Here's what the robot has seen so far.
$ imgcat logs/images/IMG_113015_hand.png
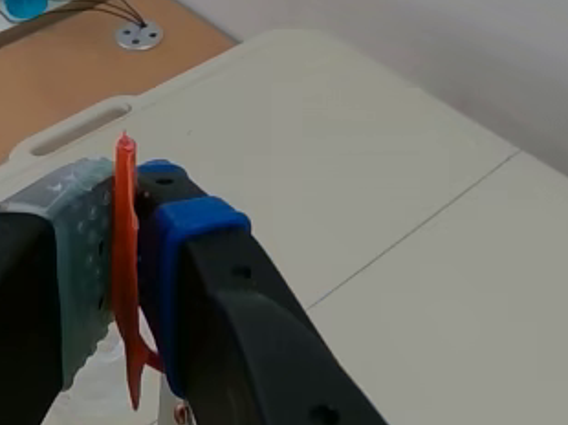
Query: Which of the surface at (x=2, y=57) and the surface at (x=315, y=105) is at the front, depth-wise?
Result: surface at (x=315, y=105)
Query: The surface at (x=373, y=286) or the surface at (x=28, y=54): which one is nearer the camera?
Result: surface at (x=373, y=286)
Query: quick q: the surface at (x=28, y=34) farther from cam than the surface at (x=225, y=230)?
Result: yes
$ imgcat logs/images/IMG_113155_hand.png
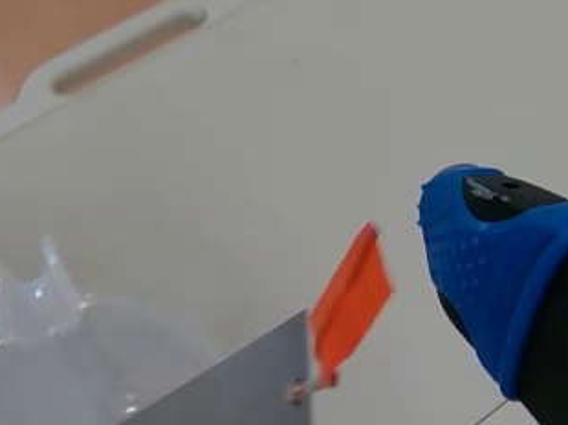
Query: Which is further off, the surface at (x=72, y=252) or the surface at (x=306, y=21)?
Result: surface at (x=306, y=21)
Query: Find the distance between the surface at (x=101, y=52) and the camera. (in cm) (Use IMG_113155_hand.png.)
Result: 41.8
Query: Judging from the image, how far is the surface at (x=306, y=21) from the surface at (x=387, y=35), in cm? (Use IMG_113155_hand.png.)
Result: 4.7
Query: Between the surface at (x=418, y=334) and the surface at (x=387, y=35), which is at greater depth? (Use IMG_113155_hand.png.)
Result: surface at (x=387, y=35)
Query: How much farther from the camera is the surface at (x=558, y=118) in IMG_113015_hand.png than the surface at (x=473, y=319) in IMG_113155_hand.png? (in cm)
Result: 64.5
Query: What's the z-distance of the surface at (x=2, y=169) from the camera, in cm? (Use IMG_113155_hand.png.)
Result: 36.6
